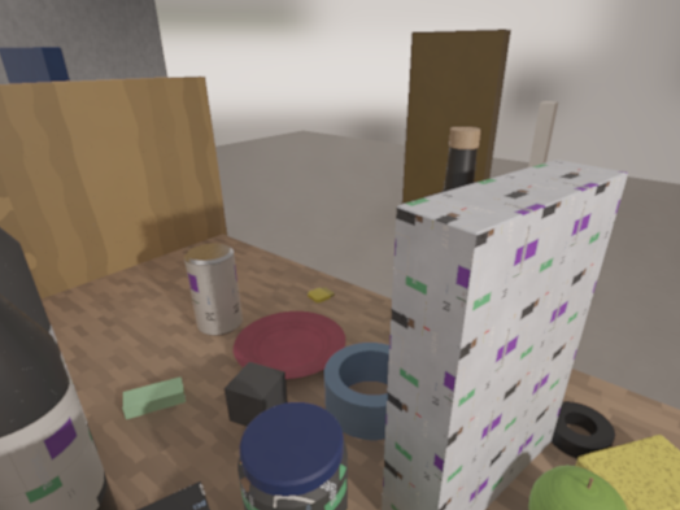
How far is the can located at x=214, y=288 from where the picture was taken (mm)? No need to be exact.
Approx. 595 mm

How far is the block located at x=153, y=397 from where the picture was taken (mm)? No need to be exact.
Approx. 496 mm

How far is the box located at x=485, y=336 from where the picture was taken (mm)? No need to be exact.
Approx. 262 mm

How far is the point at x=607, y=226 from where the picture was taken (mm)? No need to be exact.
Approx. 336 mm

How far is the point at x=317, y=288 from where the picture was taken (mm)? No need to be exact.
Approx. 736 mm

